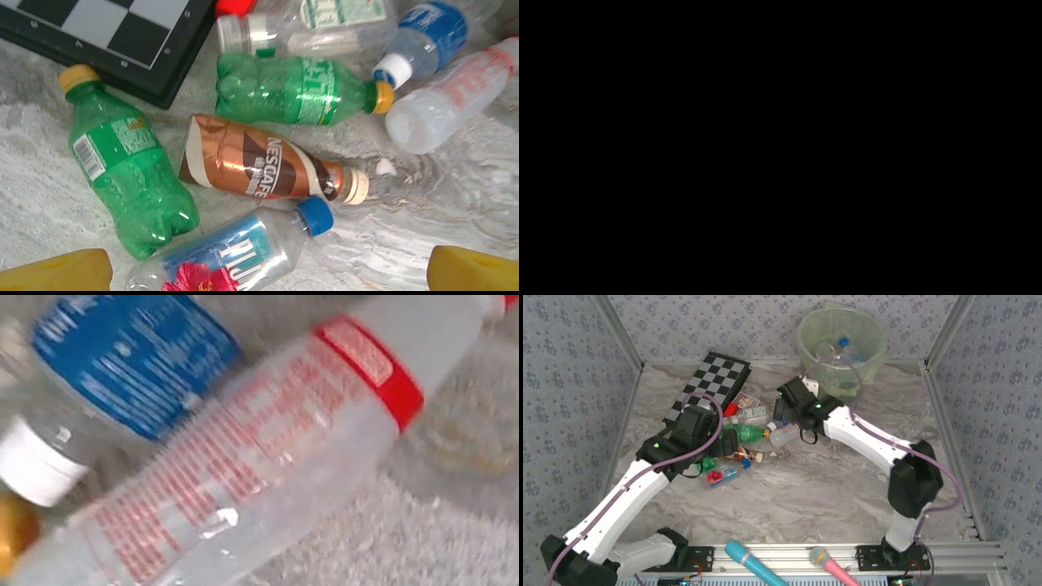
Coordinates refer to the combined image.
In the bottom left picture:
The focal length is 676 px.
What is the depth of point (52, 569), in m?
0.205
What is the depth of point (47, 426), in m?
0.231
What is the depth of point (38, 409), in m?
0.234
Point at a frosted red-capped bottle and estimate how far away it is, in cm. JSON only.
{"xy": [242, 469], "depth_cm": 20.3}
